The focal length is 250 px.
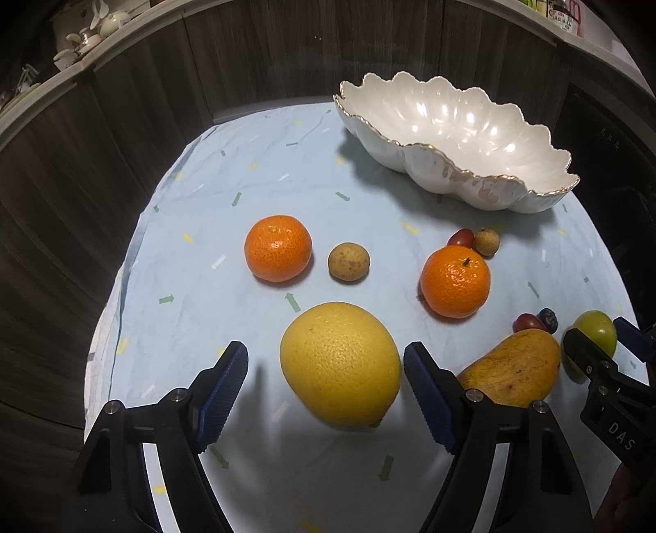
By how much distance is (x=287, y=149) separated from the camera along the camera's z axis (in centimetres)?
26.5

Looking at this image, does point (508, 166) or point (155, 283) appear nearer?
point (155, 283)

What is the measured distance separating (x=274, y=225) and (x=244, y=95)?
1.849 ft

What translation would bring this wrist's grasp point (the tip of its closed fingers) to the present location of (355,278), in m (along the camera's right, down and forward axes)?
(0.020, -0.035, 0.032)

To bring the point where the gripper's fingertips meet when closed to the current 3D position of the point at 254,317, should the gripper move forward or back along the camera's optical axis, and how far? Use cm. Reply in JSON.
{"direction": "forward", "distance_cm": 2.7}

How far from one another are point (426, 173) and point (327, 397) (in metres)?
0.16

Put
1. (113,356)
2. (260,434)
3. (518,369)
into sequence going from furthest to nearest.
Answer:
(113,356) > (260,434) > (518,369)

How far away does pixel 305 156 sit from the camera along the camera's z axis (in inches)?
10.01

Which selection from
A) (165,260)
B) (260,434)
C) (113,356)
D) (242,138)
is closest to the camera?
(260,434)

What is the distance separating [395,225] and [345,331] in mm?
123

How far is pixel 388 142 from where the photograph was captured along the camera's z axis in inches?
6.50

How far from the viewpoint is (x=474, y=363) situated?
0.12m

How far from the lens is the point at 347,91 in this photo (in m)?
0.23

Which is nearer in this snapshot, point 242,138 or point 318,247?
point 318,247

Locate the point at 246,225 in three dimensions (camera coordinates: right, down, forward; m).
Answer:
(-0.065, -0.045, 0.201)

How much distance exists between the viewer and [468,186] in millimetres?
154

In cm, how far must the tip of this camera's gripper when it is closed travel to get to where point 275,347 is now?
3.4

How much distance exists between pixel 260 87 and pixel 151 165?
1.510 ft

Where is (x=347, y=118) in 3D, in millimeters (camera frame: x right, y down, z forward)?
(21, -146, 197)

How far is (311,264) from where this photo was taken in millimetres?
178

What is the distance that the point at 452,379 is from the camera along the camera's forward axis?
78mm

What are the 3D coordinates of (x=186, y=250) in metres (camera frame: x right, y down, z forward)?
(-0.117, -0.024, 0.190)

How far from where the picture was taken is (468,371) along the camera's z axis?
0.12m

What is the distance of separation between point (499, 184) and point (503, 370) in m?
0.12

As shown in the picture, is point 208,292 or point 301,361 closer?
point 301,361

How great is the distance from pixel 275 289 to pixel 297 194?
0.319ft

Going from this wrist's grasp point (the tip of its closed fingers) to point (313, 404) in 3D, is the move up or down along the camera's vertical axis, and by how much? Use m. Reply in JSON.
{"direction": "down", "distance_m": 0.018}
